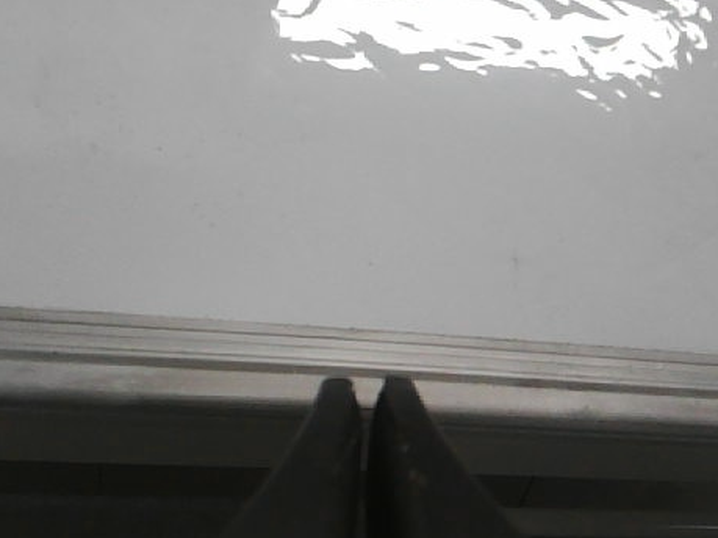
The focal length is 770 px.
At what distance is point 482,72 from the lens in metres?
0.19

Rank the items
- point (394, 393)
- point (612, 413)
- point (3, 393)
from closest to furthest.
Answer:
point (394, 393), point (3, 393), point (612, 413)

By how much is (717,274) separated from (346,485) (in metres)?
0.15

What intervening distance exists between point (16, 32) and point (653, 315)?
0.542 feet

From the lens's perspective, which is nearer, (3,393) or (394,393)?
(394,393)

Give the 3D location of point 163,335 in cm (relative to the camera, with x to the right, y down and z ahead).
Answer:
(-4.2, 1.4, 17.0)

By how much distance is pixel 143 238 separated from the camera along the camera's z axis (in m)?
0.17

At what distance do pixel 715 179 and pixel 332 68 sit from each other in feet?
0.34

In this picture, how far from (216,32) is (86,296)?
6.8 centimetres

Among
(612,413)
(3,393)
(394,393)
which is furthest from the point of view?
(612,413)

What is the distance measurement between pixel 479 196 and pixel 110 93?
0.09 metres

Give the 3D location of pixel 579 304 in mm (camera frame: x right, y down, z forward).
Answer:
(54, 9, 190)

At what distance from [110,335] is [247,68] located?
6.9 cm

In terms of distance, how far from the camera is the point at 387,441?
0.09 metres

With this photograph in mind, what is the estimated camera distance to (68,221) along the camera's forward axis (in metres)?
0.17

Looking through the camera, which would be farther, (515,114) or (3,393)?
(515,114)

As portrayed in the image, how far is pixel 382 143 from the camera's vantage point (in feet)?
0.61

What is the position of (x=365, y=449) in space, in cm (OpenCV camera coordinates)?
(0.1, 2.3, 10.1)

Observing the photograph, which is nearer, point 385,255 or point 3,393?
point 3,393

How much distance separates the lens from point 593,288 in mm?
192

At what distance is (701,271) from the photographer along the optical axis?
0.20m

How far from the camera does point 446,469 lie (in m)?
0.09

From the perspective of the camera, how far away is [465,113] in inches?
7.49
